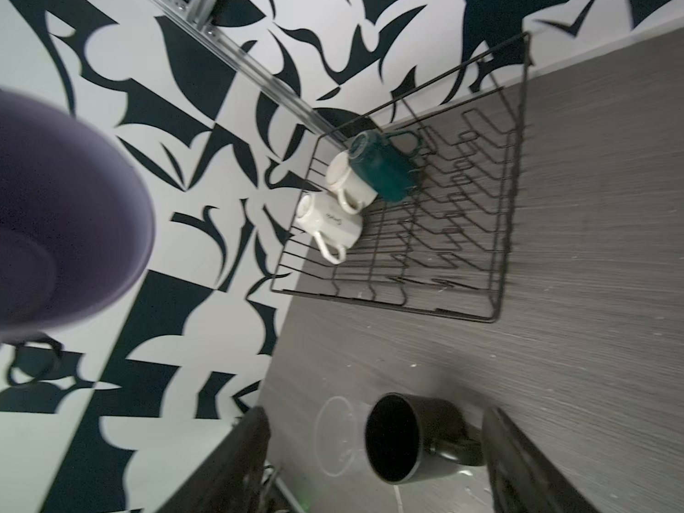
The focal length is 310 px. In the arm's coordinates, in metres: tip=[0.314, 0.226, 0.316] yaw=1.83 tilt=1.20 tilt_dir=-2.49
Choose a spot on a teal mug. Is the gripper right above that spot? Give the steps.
Teal mug: at (383, 172)
Spot straight below the gripper: (622, 448)
Gap right in the picture: about -0.178 m
Gap up in the picture: about 0.354 m
Picture right, in the arm's axes = (cos(yaw), sin(yaw)) = (cos(1.83), sin(1.83)) = (-0.256, 0.967)
Picture up, in the arm's axes = (-sin(yaw), cos(yaw)) = (-0.967, -0.256)
Move = gap right * picture right + gap up * picture up = -0.178 * (-0.256, 0.967) + 0.354 * (-0.967, -0.256) = (-0.297, -0.263) m
Goal = tip + move = (0.314, 0.226) + (-0.297, -0.263) = (0.017, -0.037) m
Distance to move = sqrt((-0.297)^2 + (-0.263)^2) = 0.397 m
Lined up (within 0.02 m)? 0.397 >= 0.02, so no
